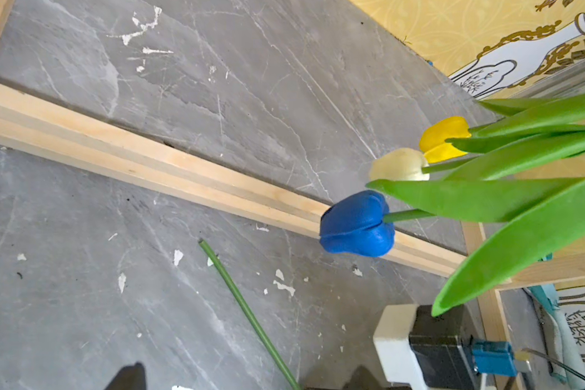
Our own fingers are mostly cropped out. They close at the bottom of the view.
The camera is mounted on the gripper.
Measured along the approach axis, the fingertips are short of the green stem at (203,242) by 17 cm.
Relative to the end effector, the green stem at (203,242) falls on the left.
